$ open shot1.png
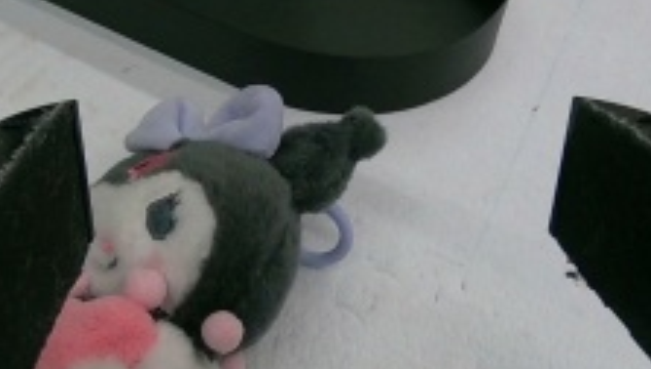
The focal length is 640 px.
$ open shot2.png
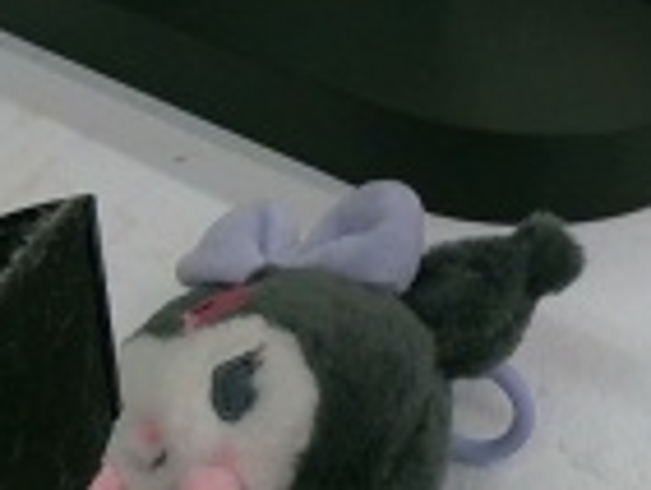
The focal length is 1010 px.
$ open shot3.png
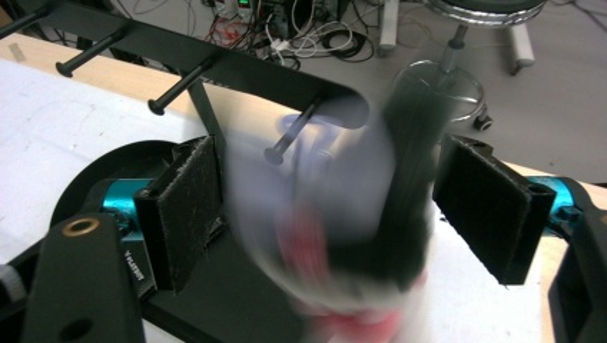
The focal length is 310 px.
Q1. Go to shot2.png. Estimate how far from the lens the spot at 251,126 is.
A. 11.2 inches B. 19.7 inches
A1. A.

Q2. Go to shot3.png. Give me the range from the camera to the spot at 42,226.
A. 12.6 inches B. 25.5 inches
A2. A.

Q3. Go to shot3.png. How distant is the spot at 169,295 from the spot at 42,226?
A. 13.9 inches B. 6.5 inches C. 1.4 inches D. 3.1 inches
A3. B.

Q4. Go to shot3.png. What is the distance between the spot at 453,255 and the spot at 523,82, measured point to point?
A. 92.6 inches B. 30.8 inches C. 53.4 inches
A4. C.

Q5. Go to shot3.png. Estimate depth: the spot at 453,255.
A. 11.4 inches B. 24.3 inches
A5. A.

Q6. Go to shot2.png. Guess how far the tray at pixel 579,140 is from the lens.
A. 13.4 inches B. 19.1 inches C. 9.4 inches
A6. C.

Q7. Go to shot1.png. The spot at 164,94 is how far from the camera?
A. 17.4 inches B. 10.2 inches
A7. B.

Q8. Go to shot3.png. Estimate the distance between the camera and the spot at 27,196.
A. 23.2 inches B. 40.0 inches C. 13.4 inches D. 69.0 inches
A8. C.

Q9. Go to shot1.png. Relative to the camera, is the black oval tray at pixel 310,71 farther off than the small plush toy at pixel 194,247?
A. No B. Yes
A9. B.

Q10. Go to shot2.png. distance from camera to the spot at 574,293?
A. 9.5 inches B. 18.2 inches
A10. A.

